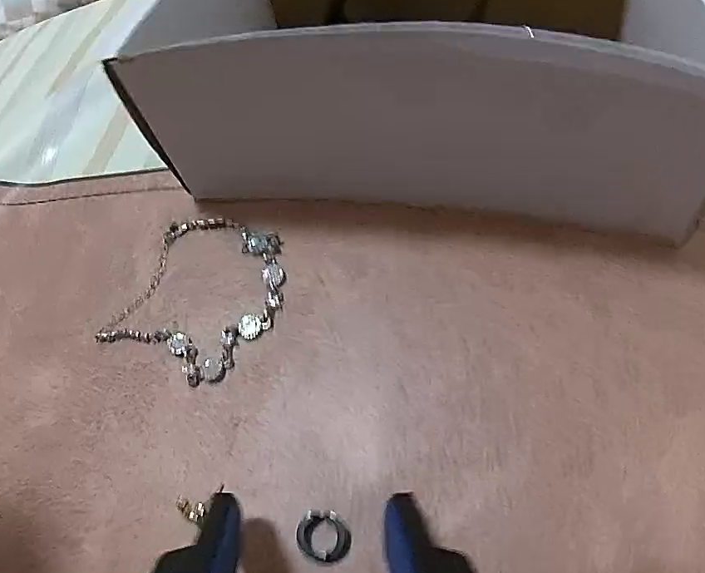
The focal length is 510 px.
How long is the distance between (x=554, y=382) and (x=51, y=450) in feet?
0.524

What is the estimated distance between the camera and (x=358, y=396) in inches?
5.51

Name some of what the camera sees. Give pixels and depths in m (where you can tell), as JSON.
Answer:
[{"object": "tiny gold earring", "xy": [191, 506], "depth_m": 0.129}, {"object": "small dark ring", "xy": [324, 535]}, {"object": "white cardboard box", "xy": [432, 105], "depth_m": 0.130}, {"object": "crystal chain bracelet", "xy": [224, 304]}]

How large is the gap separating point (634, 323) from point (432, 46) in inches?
3.85

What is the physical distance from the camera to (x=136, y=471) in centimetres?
13.6

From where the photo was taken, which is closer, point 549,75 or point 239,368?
point 549,75

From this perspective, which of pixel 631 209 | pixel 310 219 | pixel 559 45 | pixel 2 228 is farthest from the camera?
pixel 2 228

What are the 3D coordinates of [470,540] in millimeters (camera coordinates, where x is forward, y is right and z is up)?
(116, 31, -63)

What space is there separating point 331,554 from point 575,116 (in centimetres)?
13.1

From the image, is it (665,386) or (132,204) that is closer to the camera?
(665,386)

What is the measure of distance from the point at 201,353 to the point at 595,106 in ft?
0.440

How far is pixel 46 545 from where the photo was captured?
0.412 feet

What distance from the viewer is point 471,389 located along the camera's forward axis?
137 millimetres

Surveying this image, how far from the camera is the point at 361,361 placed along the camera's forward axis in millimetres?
145

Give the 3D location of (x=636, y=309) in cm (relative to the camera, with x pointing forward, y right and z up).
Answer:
(14.3, 8.8, -0.4)

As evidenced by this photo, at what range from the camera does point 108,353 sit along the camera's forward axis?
158 millimetres

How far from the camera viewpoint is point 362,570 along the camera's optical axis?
4.54 inches

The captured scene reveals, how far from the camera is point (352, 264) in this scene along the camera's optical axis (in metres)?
0.162
